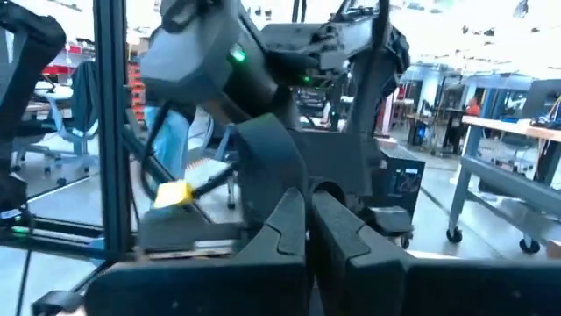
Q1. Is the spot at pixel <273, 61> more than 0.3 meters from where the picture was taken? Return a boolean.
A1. false

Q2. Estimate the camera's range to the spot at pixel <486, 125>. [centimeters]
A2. 180 centimeters

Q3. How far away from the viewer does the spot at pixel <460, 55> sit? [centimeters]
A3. 426 centimeters

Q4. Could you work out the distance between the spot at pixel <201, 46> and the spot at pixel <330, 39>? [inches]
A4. 5 inches

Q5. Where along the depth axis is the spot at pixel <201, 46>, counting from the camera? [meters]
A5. 0.15 meters

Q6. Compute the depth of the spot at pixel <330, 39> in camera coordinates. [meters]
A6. 0.23 meters

